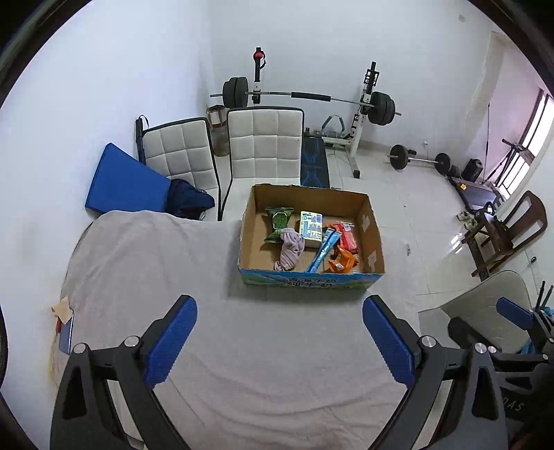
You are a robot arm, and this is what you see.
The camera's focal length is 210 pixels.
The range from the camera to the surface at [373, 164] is 2.12 meters.
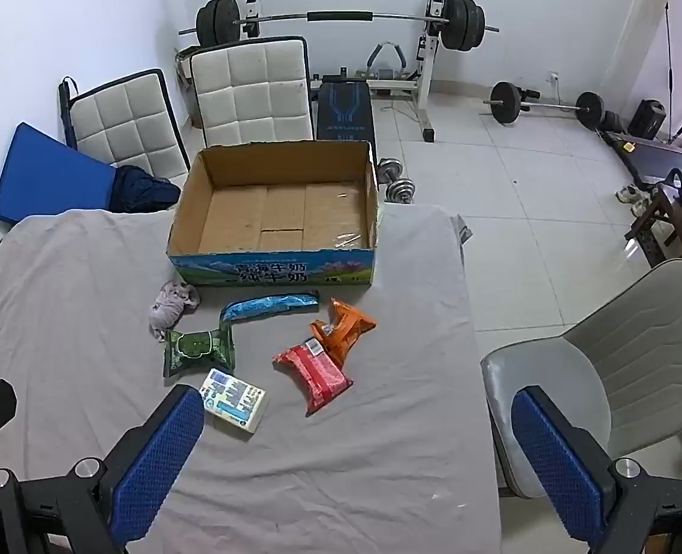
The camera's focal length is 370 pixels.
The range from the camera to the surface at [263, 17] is 1.65 meters.
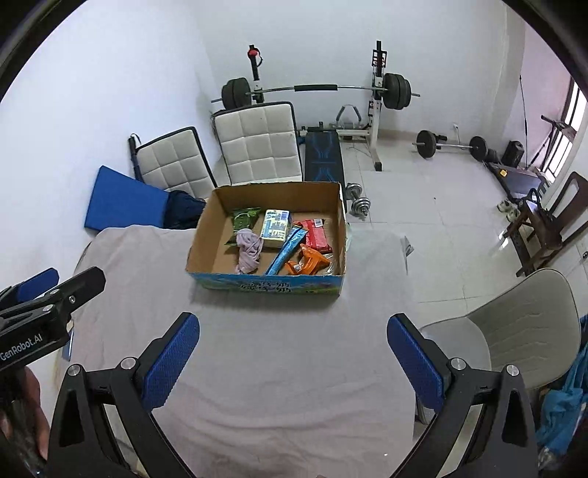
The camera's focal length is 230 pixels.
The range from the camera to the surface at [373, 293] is 0.51 meters.
